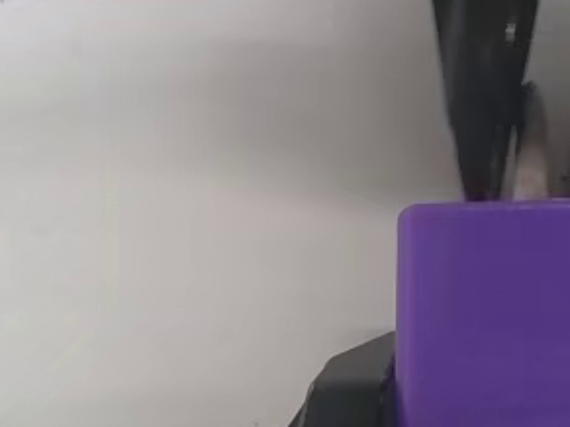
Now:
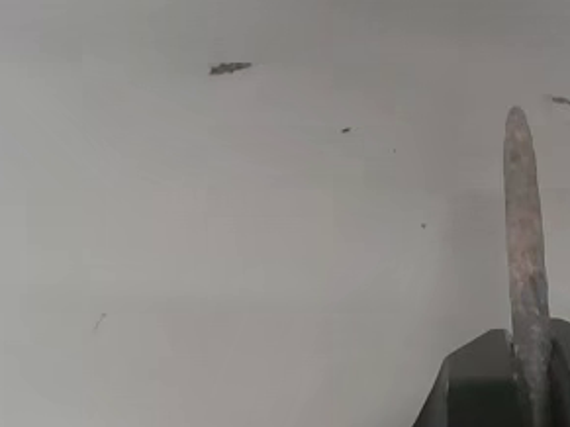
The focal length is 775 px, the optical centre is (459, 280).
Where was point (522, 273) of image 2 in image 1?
moved
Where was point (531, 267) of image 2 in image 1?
moved
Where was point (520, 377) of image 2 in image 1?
on the gripper
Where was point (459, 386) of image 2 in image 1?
on the gripper
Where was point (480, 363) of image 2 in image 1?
on the gripper
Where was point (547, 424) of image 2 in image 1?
on the gripper
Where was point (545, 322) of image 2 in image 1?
moved
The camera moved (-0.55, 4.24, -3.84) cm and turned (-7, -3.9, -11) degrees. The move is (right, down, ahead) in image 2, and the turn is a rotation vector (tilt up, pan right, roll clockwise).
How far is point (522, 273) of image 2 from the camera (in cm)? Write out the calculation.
Same point in image 1: it moved, so can't triangulate
Estimated depth ≈ 10.1 cm
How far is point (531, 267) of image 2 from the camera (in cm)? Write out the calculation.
Same point in image 1: it moved, so can't triangulate
Estimated depth ≈ 10.2 cm
